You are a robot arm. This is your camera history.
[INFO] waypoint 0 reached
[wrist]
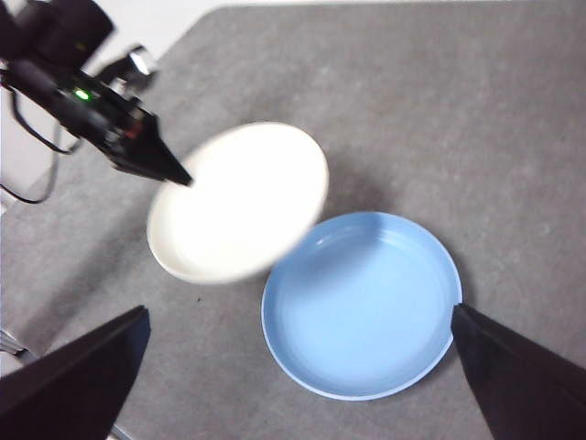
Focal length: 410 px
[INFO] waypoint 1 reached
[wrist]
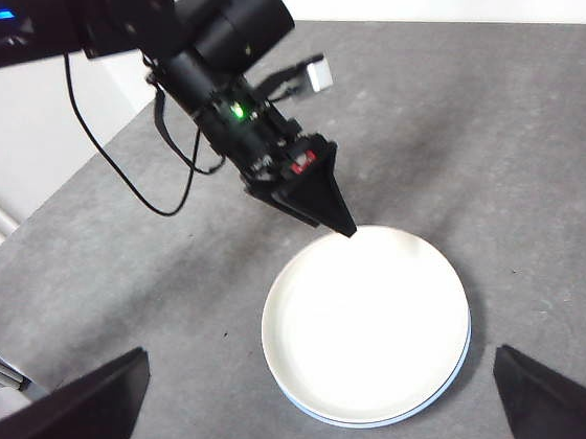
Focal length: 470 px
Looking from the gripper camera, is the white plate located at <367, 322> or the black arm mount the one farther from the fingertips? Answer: The white plate
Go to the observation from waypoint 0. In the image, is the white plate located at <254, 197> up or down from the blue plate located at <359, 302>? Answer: Up
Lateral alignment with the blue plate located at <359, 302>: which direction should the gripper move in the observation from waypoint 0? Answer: Right
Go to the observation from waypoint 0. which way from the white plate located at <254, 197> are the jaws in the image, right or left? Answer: Right
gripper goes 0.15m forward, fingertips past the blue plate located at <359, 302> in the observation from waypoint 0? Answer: No
